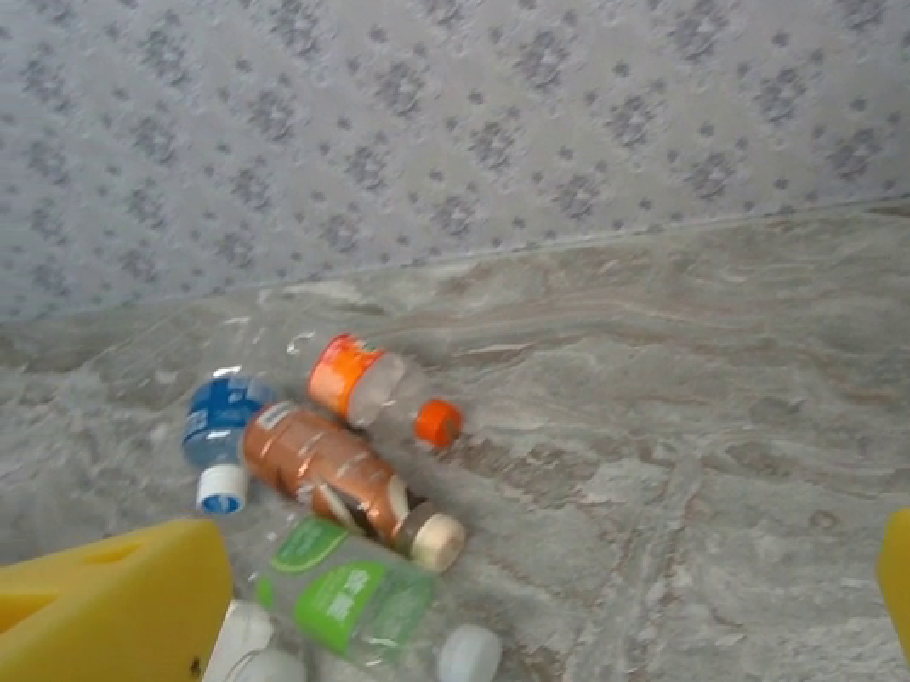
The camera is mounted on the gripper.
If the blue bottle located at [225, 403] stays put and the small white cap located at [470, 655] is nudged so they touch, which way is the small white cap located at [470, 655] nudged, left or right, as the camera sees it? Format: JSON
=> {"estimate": "left"}
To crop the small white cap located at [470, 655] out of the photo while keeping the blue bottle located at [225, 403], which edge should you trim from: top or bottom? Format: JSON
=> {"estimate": "bottom"}
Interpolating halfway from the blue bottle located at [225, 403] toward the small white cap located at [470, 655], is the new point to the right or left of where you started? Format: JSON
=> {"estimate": "right"}
